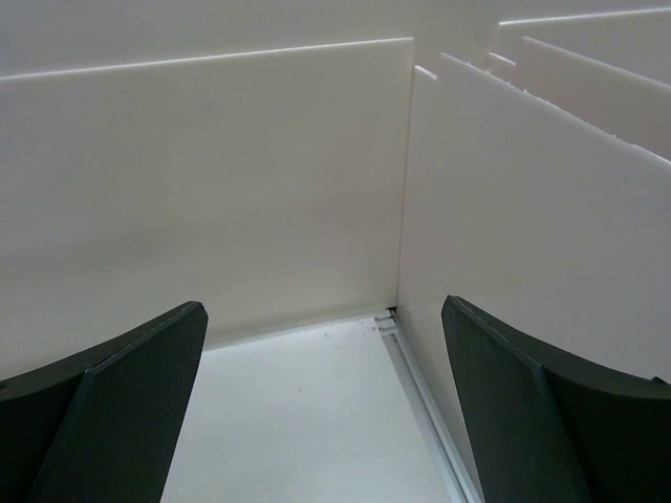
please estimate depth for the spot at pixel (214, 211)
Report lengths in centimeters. Its depth is about 68.5 centimeters.
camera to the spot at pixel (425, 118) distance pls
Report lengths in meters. Its depth is about 0.617 meters.
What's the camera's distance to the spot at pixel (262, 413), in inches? Roughly 28.8 inches.
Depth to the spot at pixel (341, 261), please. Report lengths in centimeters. Somewhere near 81.4 centimeters.
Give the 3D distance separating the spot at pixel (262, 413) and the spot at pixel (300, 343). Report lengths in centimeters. Somewhere around 16.6 centimeters.
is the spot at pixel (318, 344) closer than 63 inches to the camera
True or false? true
